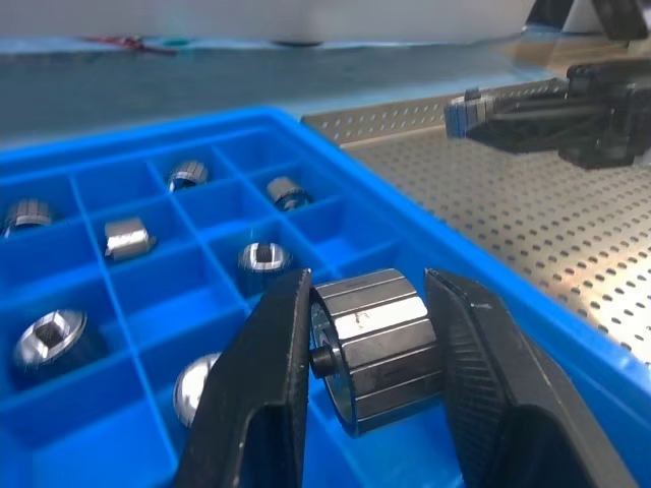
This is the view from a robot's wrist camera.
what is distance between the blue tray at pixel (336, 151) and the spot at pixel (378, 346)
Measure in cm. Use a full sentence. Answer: Taking depth into account, the blue tray at pixel (336, 151) and the spot at pixel (378, 346) are 21.4 centimetres apart.
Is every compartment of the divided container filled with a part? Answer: No, some of the compartments are empty.
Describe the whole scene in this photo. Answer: Two dark gripper jaws are around a ridged metal cylinder above a blue tray divided into compartments, several of which contain small metal parts. To the right is a perforated metal surface, with a dark mechanical arm or gripper above it. The background is blurry, with a pale wall behind a grey-blue surface.
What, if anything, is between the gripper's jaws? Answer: A shiny, ridged metal cylinder
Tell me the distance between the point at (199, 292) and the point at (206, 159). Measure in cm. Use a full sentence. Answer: The segment joining the point at (199, 292) and the point at (206, 159) has a length of 12.2 centimetres.
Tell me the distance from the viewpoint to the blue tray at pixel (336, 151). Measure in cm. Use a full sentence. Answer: The distance from the camera to the blue tray at pixel (336, 151) is 27.7 centimetres.
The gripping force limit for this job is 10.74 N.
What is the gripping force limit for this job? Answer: The gripping force limit is 10.74 N.
